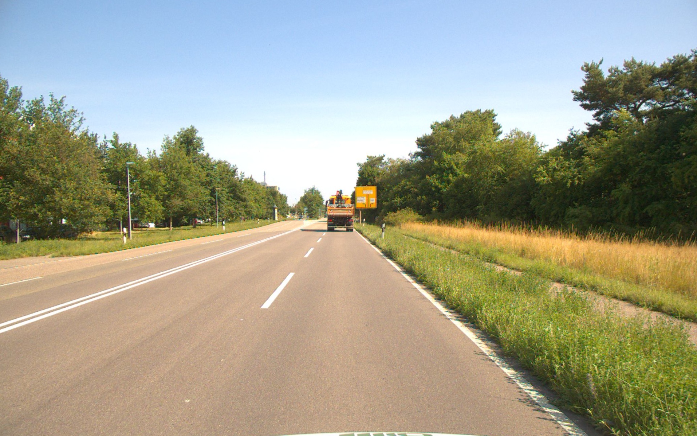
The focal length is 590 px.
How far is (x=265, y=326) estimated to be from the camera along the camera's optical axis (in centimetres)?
820

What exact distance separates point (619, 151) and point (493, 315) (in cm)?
3841

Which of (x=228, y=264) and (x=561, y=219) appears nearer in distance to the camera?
(x=228, y=264)

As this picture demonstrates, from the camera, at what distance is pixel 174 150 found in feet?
238

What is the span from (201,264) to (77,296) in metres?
6.95

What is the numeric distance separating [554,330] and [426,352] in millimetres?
1411

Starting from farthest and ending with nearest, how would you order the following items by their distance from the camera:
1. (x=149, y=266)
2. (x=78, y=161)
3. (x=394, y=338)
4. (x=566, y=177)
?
(x=566, y=177) → (x=78, y=161) → (x=149, y=266) → (x=394, y=338)

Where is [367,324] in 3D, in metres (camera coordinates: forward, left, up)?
(8.23, -0.27, -1.42)

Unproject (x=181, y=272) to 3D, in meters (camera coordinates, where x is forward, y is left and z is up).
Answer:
(15.35, 4.34, -1.34)

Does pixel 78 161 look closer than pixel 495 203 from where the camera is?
Yes

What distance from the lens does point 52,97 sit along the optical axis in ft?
135

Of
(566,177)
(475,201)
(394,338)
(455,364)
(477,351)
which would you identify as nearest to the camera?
(455,364)

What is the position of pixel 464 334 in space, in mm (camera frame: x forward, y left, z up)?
(7671, -1515, -1453)

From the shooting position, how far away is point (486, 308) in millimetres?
8240

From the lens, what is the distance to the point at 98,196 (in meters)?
42.5

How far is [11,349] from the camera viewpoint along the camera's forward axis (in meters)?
6.57

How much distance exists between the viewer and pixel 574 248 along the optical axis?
17.4m

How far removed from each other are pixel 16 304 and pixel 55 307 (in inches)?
45.5

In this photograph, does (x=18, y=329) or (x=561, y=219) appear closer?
(x=18, y=329)

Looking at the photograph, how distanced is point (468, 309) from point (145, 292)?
20.2 feet

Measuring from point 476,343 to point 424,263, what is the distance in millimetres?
6773

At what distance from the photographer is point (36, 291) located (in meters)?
12.1

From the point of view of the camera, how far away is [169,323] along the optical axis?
27.0 feet
